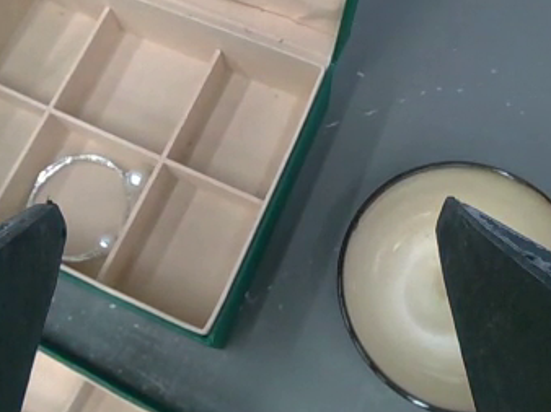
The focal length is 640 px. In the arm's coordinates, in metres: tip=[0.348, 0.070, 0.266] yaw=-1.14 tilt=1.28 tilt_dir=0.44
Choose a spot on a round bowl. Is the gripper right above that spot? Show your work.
Round bowl: at (393, 302)
Going straight down, the gripper lands at: (262, 332)
Gap right in the picture ≈ 0.076 m
Gap up in the picture ≈ 0.015 m
Picture right, in the arm's axes = (cos(yaw), sin(yaw)) = (cos(-1.14), sin(-1.14)) = (0.418, -0.909)
Picture up, in the arm's axes = (-sin(yaw), cos(yaw)) = (0.909, 0.418)
Move = gap right * picture right + gap up * picture up = 0.076 * (0.418, -0.909) + 0.015 * (0.909, 0.418) = (0.045, -0.063) m
Goal = tip + move = (0.348, 0.070) + (0.045, -0.063) = (0.393, 0.007) m
Length of the move = sqrt(0.045^2 + (-0.063)^2) = 0.077 m
Lined up (within 0.02 m)? 0.077 >= 0.02, so no
